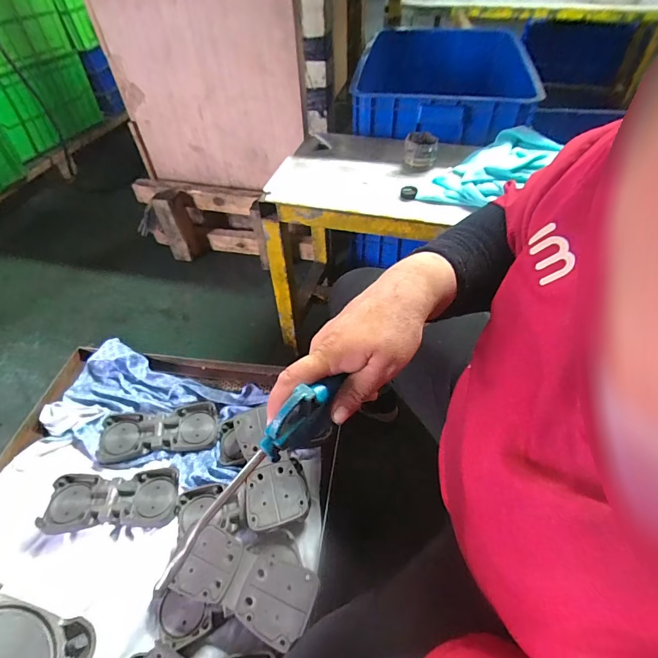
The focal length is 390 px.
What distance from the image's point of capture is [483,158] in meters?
0.73

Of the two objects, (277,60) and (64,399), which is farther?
(277,60)

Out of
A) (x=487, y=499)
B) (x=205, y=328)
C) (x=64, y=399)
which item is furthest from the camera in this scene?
(x=205, y=328)

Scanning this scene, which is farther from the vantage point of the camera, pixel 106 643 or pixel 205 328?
pixel 205 328

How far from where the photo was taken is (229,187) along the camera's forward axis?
1.34m

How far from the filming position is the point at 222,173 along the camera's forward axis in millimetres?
1312

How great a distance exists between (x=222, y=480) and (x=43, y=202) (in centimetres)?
168.4

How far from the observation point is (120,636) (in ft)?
2.07

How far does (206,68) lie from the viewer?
43.68 inches

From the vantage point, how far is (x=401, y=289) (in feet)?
0.97

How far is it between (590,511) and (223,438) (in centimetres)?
73.7

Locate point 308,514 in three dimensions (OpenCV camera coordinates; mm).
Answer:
(-36, 326, 681)

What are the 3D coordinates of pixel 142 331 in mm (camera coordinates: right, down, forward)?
(-586, 7, 1213)

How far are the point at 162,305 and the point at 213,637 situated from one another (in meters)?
0.93

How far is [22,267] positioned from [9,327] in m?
0.30

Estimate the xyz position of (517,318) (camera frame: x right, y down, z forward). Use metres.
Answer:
(0.146, -0.008, 0.299)

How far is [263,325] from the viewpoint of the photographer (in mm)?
1243

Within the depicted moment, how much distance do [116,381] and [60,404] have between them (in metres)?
0.12

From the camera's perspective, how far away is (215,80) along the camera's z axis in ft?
3.70

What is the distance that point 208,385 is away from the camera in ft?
2.97

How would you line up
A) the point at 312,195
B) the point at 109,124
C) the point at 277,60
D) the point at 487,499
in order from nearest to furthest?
1. the point at 487,499
2. the point at 312,195
3. the point at 277,60
4. the point at 109,124

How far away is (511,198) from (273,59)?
0.95 metres

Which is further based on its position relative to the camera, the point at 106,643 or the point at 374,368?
the point at 106,643
